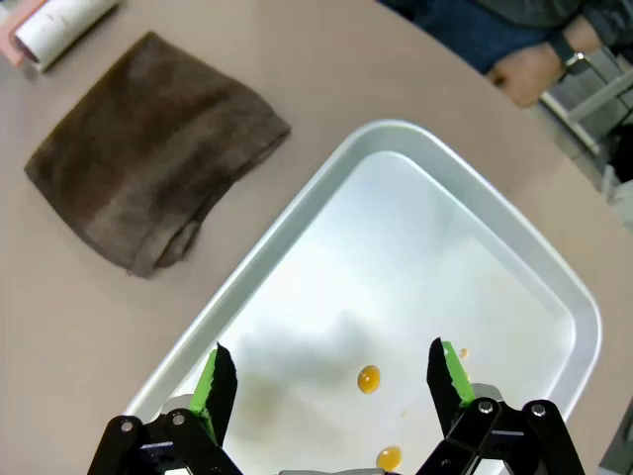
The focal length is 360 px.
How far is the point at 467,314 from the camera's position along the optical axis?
0.261 metres

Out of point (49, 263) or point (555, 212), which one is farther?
point (555, 212)

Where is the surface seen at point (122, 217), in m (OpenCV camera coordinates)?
(-0.134, -0.019, 0.225)

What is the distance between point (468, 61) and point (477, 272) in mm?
332

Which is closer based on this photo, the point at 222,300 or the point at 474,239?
the point at 222,300

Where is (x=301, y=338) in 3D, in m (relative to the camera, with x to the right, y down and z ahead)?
(-0.011, 0.065, 0.242)

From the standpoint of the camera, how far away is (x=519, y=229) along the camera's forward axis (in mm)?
264

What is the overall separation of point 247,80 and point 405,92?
0.135 meters

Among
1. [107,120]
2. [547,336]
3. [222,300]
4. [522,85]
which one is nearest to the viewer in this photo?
[222,300]

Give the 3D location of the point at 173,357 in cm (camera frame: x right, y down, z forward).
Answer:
(-8.8, 7.0, 20.4)

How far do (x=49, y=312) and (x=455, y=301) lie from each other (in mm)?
313

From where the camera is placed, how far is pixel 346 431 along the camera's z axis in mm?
234

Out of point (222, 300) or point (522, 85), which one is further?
point (522, 85)

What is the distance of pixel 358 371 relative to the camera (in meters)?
0.243

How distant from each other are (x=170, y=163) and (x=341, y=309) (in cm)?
15.7

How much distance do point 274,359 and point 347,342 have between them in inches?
2.05

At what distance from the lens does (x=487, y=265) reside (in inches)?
10.66

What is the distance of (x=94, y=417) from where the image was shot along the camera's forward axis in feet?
0.694

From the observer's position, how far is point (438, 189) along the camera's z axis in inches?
10.85

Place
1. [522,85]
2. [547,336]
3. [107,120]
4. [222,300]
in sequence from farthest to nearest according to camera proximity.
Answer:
[522,85] → [547,336] → [107,120] → [222,300]

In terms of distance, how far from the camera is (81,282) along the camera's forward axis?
228 mm

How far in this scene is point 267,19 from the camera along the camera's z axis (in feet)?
0.940

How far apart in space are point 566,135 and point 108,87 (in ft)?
4.859
